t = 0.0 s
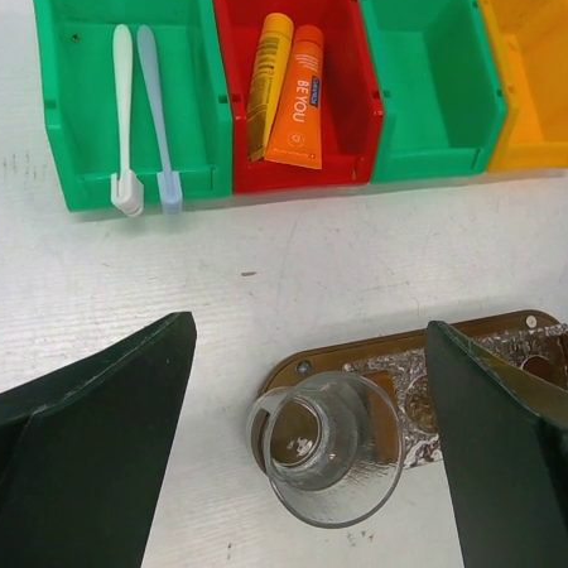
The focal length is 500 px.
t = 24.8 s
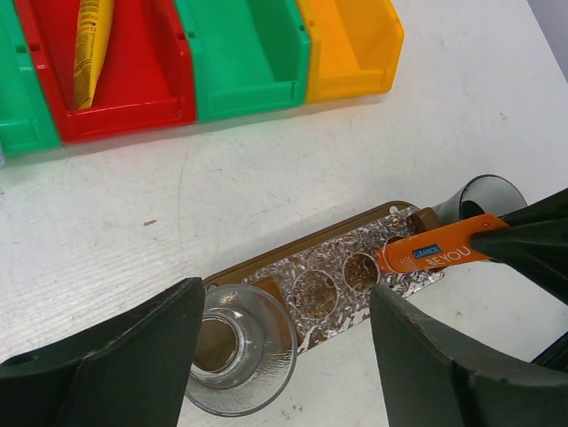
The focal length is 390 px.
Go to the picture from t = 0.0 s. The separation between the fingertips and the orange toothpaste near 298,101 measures 0.30 meters.
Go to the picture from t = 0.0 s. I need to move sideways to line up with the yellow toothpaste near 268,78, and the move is 0.05 meters to the left.
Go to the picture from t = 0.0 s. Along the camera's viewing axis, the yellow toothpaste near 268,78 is 0.42 meters out.
